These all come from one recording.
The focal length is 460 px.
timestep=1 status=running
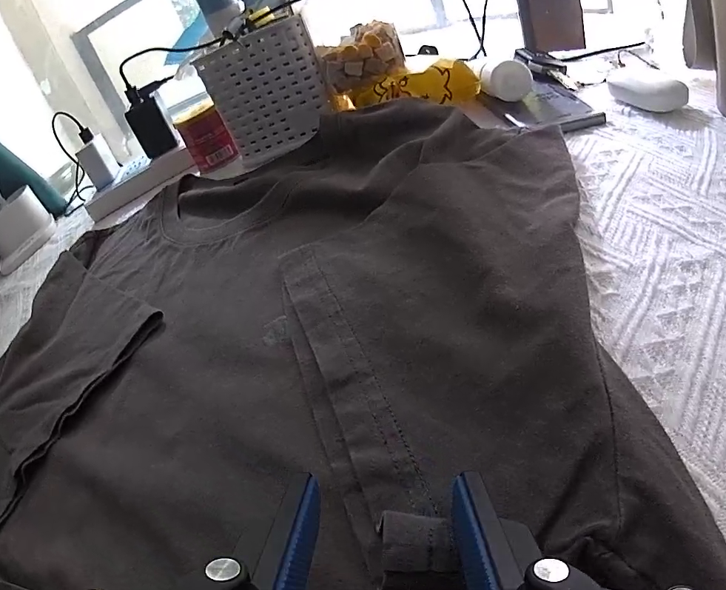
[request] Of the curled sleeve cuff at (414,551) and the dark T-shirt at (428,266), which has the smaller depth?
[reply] curled sleeve cuff
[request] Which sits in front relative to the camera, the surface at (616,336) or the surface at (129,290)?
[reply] surface at (616,336)
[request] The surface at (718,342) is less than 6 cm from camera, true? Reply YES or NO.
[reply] NO.
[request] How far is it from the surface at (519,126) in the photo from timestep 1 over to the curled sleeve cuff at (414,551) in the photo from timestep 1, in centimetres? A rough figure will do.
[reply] 26
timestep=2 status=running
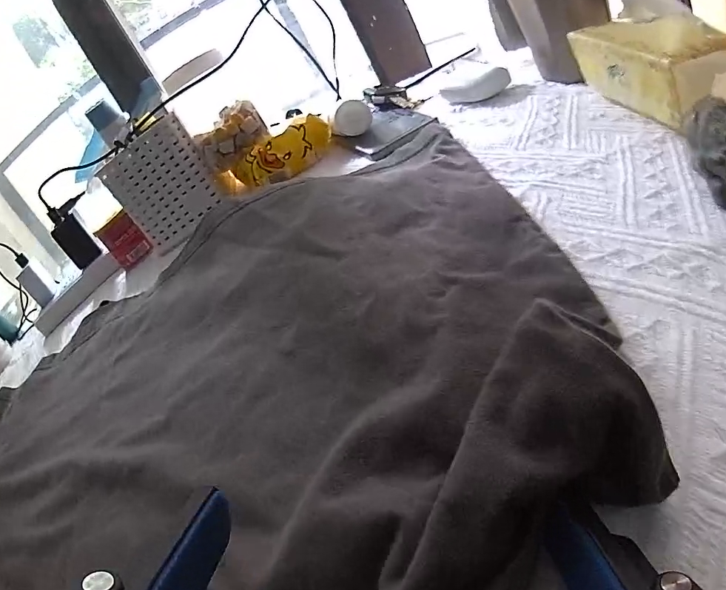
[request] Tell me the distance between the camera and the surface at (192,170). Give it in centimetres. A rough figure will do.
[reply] 40
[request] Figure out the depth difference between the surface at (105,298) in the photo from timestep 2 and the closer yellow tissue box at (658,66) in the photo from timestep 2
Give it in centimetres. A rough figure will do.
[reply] 27
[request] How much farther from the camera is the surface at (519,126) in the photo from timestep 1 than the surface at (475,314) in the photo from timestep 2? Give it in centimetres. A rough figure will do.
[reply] 12
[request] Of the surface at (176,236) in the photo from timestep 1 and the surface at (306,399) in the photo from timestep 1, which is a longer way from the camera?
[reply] surface at (176,236) in the photo from timestep 1
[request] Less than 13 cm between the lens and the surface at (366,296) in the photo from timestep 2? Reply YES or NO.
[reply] NO.
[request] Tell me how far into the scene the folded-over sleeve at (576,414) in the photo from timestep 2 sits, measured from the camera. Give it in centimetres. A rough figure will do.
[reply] 9
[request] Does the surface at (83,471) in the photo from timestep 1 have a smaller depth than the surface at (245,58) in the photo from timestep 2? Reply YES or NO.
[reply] YES.
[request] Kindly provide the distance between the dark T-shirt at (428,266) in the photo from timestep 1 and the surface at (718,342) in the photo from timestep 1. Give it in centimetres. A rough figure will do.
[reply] 13
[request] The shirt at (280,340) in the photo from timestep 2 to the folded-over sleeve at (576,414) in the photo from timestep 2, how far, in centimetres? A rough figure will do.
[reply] 15
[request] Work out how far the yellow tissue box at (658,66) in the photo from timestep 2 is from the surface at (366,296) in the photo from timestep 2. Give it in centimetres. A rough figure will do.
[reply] 20
